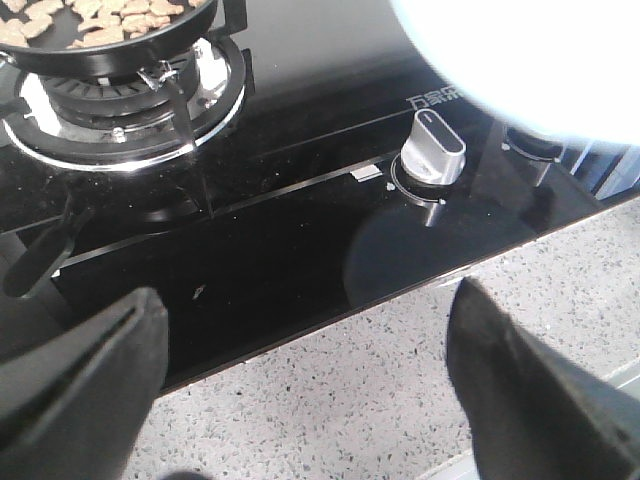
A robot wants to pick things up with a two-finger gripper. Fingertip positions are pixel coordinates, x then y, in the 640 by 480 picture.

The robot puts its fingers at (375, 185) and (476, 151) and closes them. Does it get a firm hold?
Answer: Yes

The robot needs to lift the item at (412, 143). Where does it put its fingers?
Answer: [[369, 151], [492, 179]]

